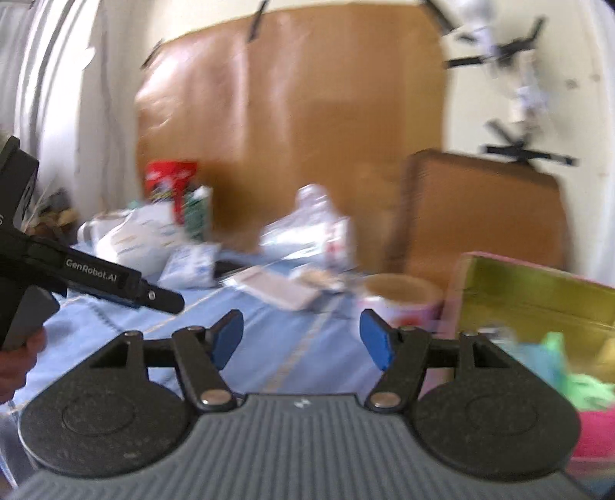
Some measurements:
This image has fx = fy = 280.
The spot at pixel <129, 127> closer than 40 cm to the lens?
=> No.
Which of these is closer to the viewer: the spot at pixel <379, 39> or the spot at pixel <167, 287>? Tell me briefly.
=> The spot at pixel <167, 287> is in front.
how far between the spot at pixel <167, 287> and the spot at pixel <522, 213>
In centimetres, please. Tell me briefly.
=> About 59.9 cm apart.
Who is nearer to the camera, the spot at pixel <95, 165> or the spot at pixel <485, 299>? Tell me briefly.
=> The spot at pixel <485, 299> is closest.
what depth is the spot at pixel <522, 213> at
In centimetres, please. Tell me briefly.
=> 39.8 cm from the camera.
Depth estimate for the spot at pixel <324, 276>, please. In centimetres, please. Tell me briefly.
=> Roughly 39.1 cm.
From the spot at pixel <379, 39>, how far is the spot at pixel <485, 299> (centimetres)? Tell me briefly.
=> ~49.4 cm
